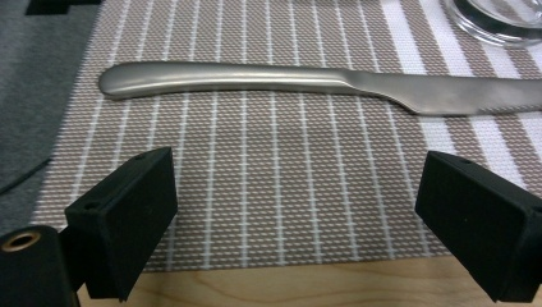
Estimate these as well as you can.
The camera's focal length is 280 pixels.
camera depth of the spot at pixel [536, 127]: 12.0 centimetres
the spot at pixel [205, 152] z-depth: 11.2 centimetres
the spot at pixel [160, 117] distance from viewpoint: 11.8 centimetres
